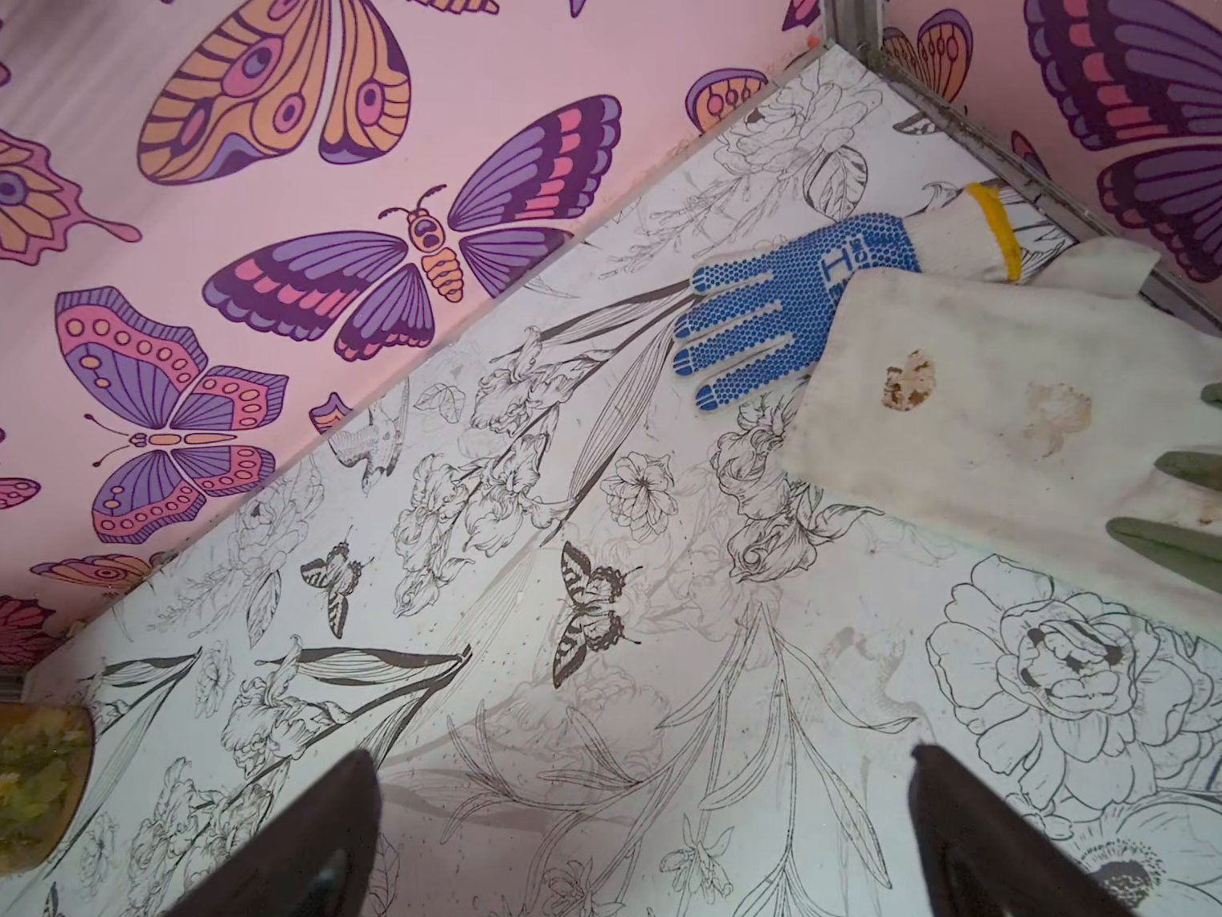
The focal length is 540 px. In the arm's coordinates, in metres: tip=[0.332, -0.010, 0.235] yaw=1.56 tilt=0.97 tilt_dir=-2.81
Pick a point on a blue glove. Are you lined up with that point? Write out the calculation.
Blue glove: at (794, 310)
Spot straight below the gripper: (839, 754)
Error right in the picture ≈ 0.008 m (measured in the arm's xy plane; from this camera angle, the point appears left of the landing spot)
Error up in the picture ≈ 0.252 m
Picture right, in the arm's axes = (cos(yaw), sin(yaw)) = (cos(1.56), sin(1.56)) = (0.011, 1.000)
Picture up, in the arm's axes = (-sin(yaw), cos(yaw)) = (-1.000, 0.011)
Move = error right × picture right + error up × picture up = 0.008 × (0.011, 1.000) + 0.252 × (-1.000, 0.011) = (-0.252, 0.011) m
New position = tip + move = (0.332, -0.010) + (-0.252, 0.011) = (0.080, 0.001) m
Distance to move = √((-0.252)² + 0.011²) = 0.252 m
Lined up (within 0.02 m)? 0.252 ≥ 0.02, so no
